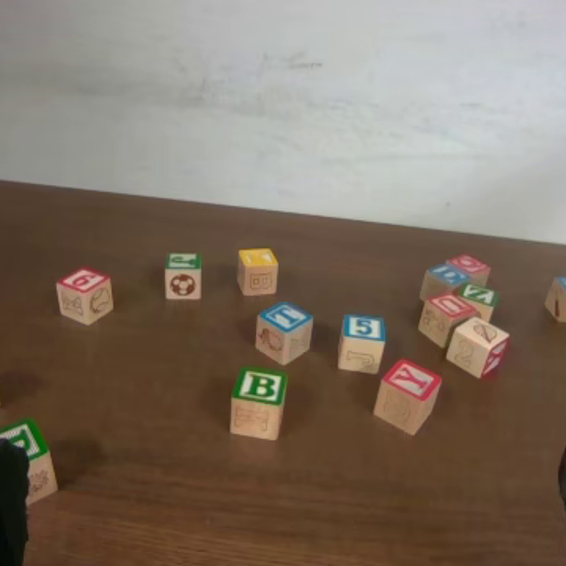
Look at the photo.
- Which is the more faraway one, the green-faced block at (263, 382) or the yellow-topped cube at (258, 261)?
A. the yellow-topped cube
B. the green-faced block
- A. the yellow-topped cube
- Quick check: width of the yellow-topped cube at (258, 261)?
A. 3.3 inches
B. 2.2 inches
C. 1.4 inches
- C. 1.4 inches
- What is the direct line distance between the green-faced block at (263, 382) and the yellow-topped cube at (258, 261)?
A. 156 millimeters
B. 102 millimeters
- A. 156 millimeters
